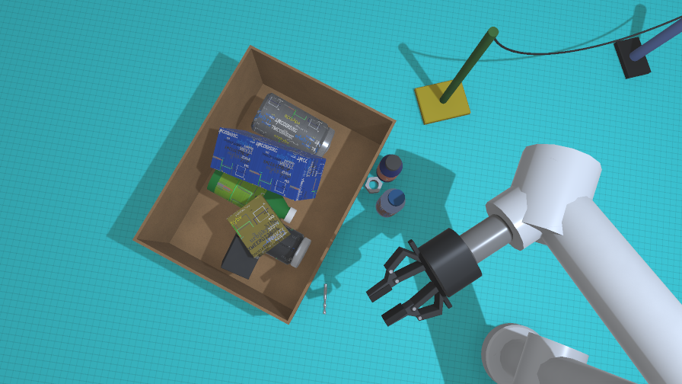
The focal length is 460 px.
How do the bottle at pixel x=390, y=203 and the nut at pixel x=377, y=181 compare, which is closer to the camera? Use a full sentence.
Comparing the bottle at pixel x=390, y=203 and the nut at pixel x=377, y=181, the smaller distance from the camera belongs to the bottle.
How do pixel x=419, y=93 and pixel x=303, y=196 compare, which is closer to the camera? Use a full sentence.
Comparing pixel x=419, y=93 and pixel x=303, y=196, the smaller distance from the camera belongs to pixel x=303, y=196.
How do pixel x=308, y=128 and the box at pixel x=268, y=164 compare, which is closer to the camera? Use a full sentence.
Comparing pixel x=308, y=128 and the box at pixel x=268, y=164, the smaller distance from the camera belongs to the box at pixel x=268, y=164.
What's the range from the camera to pixel x=602, y=90? Use a full sentence.
Seen from the camera, pixel x=602, y=90 lies at a depth of 102.8 cm.
Quick check: how far is the nut at pixel x=377, y=181 from pixel x=308, y=128? Use a full sentence.
A straight line from the nut at pixel x=377, y=181 to pixel x=308, y=128 would be 19.2 cm long.
Guess how far pixel x=457, y=103 is from the lens. Use a full sentence.
From the viewpoint of this photo, pixel x=457, y=103 is 99.5 cm away.
Estimate how far from the lens pixel x=99, y=232 is. Use a full sentence.
Relative to the camera, pixel x=99, y=232 sits at a depth of 94.0 cm.
